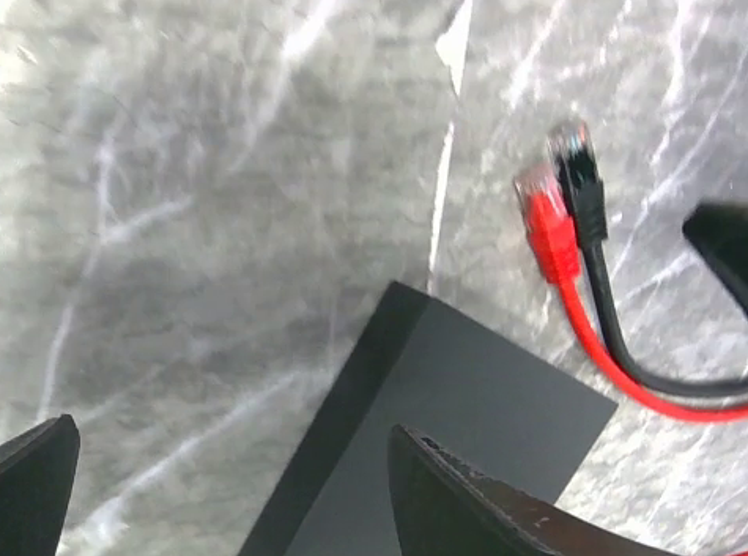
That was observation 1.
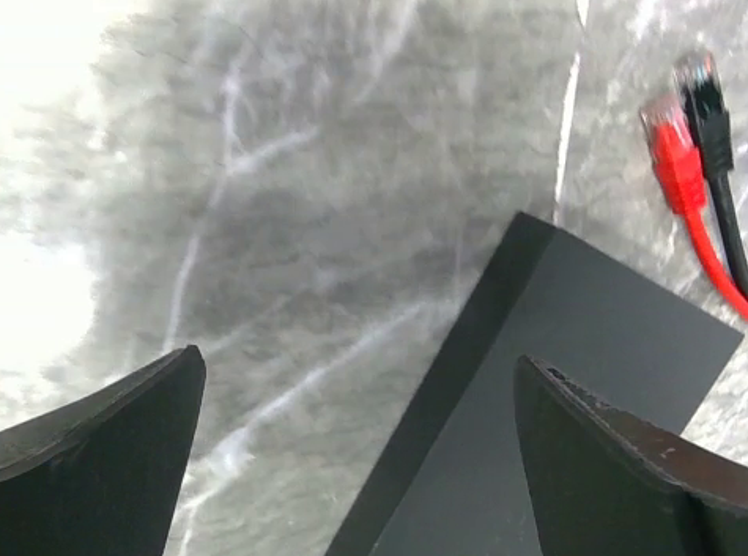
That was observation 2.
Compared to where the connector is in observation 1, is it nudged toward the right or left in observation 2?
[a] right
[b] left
a
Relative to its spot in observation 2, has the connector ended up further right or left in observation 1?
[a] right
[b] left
b
